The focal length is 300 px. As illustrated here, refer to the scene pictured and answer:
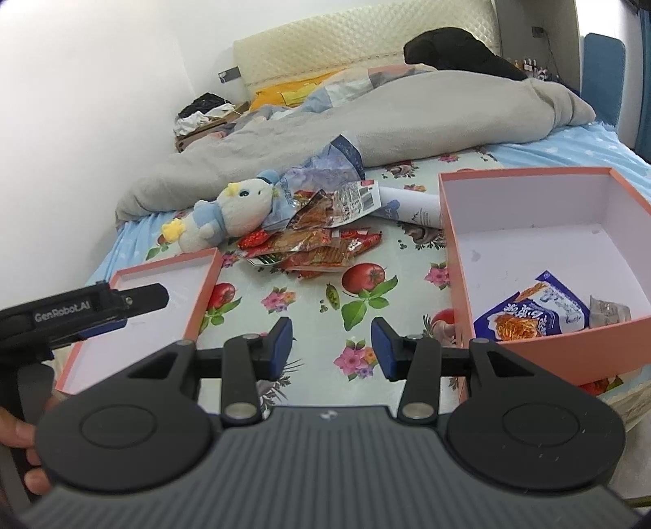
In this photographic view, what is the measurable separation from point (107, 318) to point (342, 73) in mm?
1200

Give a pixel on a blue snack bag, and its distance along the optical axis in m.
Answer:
(538, 313), 0.289 m

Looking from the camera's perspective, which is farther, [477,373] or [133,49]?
[133,49]

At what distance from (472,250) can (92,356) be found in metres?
0.736

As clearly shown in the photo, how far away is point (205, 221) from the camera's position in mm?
568

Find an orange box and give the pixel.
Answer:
(610, 350)

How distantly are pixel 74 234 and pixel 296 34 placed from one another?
5.719 feet

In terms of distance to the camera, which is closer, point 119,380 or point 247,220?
point 119,380

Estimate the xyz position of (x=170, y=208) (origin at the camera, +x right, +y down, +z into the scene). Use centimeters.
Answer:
(-49.9, -13.4, 84.0)

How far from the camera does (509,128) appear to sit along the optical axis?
65.2 centimetres

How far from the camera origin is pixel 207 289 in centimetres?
49.7

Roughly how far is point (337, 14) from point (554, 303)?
2.004m

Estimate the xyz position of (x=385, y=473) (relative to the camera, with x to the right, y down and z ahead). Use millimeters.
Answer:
(9, 37, 39)

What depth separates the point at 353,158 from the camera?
597mm

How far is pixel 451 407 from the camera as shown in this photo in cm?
25.2

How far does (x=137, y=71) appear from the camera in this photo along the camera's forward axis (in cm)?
133.6

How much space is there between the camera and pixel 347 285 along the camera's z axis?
45.8 cm

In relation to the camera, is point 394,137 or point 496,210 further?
point 394,137

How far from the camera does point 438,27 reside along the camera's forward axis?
57.47 inches

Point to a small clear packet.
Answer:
(608, 314)
